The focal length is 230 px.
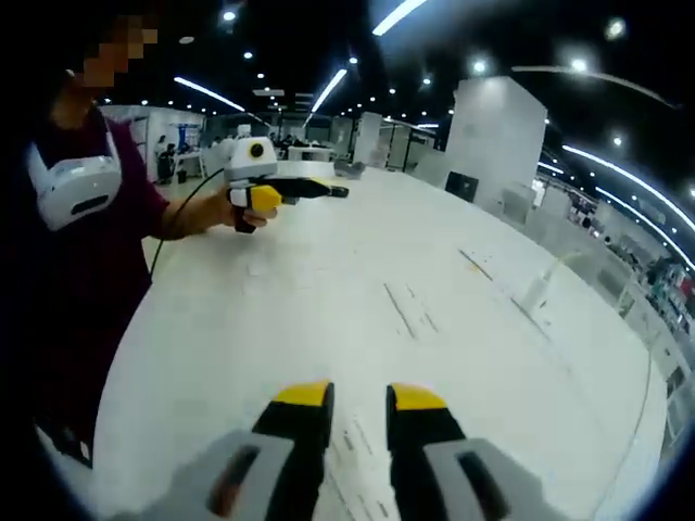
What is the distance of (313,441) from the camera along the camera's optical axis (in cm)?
6.6

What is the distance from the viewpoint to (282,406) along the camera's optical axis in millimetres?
85

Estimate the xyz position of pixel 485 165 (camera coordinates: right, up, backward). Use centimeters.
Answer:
(162.8, 140.6, -228.4)

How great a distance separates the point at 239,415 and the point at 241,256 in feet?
1.04

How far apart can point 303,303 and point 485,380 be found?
240 millimetres

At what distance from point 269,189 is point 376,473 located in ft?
1.04

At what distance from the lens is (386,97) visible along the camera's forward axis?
331.0 centimetres

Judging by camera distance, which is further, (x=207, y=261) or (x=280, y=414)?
(x=207, y=261)

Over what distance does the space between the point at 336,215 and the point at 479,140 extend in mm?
2739

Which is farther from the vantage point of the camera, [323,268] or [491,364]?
[323,268]

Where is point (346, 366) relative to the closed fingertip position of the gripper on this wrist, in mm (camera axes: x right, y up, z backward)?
(-20, -31, -83)

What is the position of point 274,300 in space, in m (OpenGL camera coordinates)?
(-0.109, -0.030, -0.291)

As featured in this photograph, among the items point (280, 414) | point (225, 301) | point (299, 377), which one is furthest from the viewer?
point (225, 301)

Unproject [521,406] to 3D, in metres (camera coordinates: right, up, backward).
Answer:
(0.172, -0.134, -0.163)

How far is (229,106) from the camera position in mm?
3515

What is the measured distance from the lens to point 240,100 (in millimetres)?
3336

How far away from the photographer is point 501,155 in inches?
89.14

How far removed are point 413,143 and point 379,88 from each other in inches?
60.97

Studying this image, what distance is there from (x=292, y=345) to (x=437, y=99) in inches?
176.92

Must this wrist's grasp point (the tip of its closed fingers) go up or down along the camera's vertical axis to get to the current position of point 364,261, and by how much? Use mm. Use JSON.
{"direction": "up", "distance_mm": 86}

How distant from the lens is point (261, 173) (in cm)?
29.3

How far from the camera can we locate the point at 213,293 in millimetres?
281

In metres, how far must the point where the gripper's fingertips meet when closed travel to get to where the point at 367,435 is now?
0.07

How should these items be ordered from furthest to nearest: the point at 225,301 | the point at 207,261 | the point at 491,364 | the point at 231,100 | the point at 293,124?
the point at 293,124, the point at 231,100, the point at 207,261, the point at 225,301, the point at 491,364

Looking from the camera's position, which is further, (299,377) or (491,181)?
(491,181)

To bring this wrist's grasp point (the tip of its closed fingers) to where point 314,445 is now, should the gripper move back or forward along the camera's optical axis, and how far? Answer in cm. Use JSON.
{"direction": "back", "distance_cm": 6.4}

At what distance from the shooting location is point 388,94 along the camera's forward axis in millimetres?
3202
